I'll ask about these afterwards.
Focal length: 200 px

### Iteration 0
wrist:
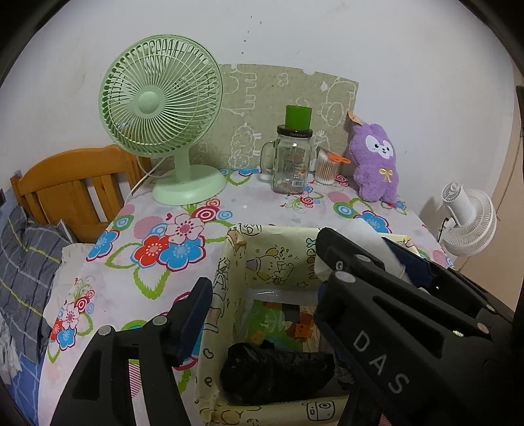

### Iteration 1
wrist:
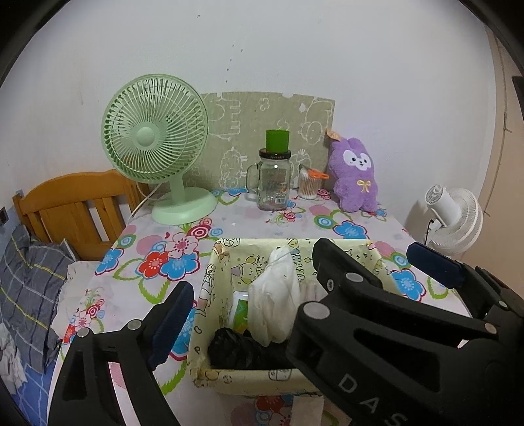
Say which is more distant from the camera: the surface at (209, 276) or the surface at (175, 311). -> the surface at (209, 276)
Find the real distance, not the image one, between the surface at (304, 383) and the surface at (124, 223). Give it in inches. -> 29 inches
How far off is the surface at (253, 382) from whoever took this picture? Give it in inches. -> 4 inches
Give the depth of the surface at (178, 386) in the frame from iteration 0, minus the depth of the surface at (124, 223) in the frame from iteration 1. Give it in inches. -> -18 inches
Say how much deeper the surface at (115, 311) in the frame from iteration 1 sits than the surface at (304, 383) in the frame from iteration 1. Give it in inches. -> 5 inches
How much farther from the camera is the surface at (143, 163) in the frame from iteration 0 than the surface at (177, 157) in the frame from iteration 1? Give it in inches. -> 5 inches
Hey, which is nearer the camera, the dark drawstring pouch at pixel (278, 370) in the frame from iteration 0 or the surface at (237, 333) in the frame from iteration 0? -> the dark drawstring pouch at pixel (278, 370) in the frame from iteration 0
